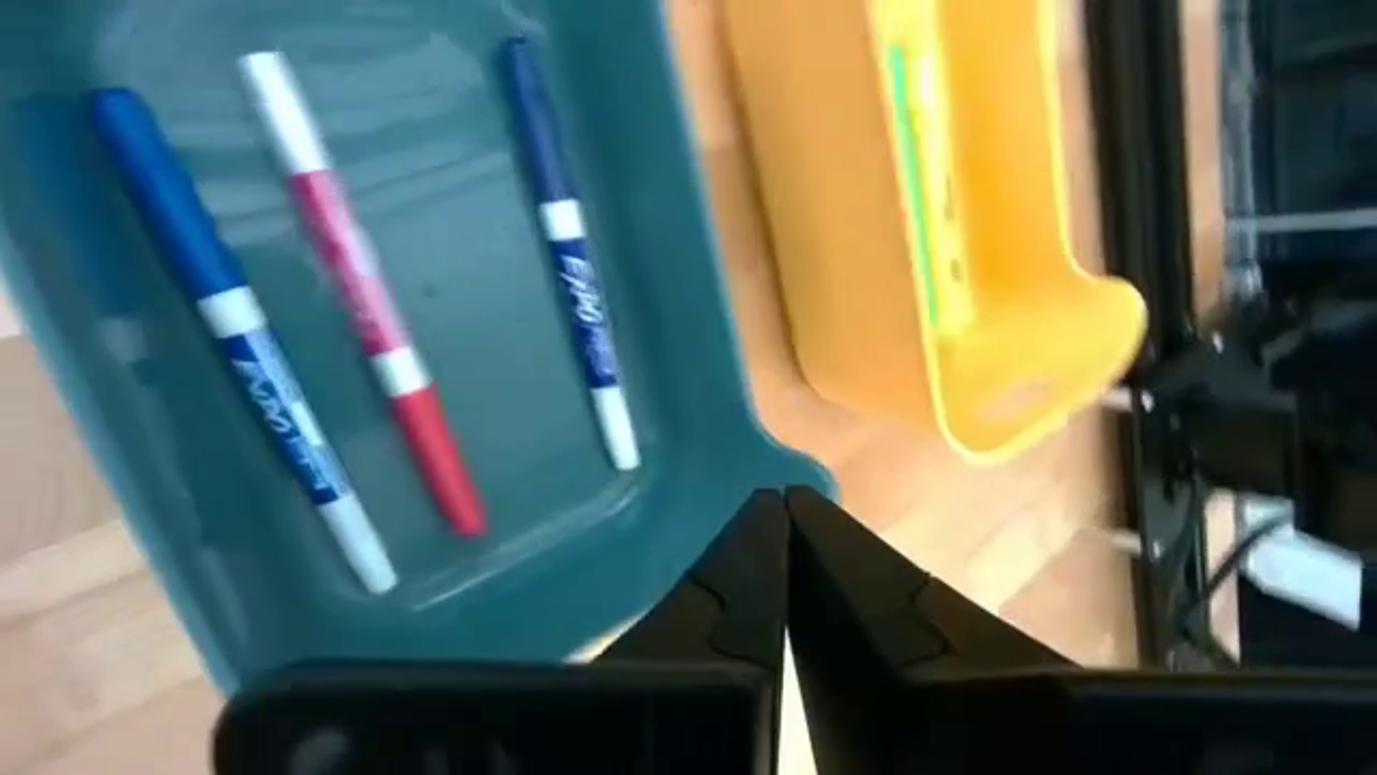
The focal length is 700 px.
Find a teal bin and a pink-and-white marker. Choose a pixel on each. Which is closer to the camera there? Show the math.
Teal bin: pixel (508, 595), depth ~ 21.2 cm
Pink-and-white marker: pixel (336, 233), depth ~ 17.9 cm
Compare the depths: 17.9 < 21.2
Closer: pink-and-white marker
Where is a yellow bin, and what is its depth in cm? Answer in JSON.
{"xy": [962, 334], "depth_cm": 31.6}
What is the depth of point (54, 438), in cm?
15.7
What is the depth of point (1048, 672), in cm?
3.4
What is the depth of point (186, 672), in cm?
17.6
